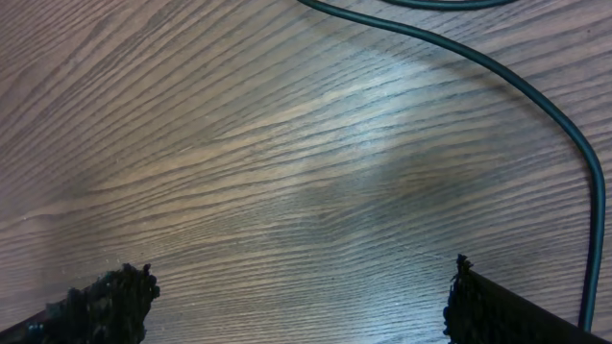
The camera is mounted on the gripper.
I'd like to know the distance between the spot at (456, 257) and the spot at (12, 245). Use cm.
about 41.0 centimetres
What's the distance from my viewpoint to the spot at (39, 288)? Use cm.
about 30.8 centimetres
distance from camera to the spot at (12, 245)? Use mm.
about 313 millimetres
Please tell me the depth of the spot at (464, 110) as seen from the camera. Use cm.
about 17.5 centimetres
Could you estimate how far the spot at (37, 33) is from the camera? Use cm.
about 26.4 centimetres
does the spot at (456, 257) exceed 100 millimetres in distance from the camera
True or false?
true
